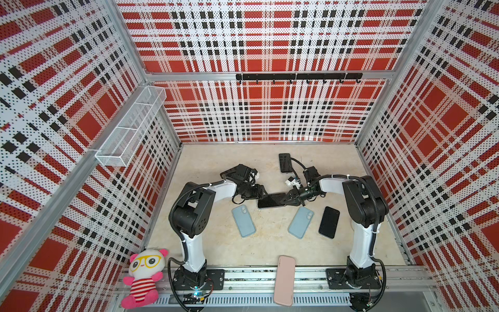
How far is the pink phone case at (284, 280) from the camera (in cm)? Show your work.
Actual size ≈ 7.6 cm
Edges: (274, 280), (294, 281)
Size in pixels = √((294 - 274)² + (281 - 280)²) = 20 px
Focal length ≈ 190 px
Depth = focal length · actual size / size in pixels = 190 · 7.6 / 20 = 72.2 cm
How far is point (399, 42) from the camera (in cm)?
81.9
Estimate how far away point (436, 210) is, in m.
0.727
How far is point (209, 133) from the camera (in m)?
1.236
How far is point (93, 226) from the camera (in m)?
0.639
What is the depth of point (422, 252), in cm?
79.3
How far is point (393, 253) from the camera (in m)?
0.813
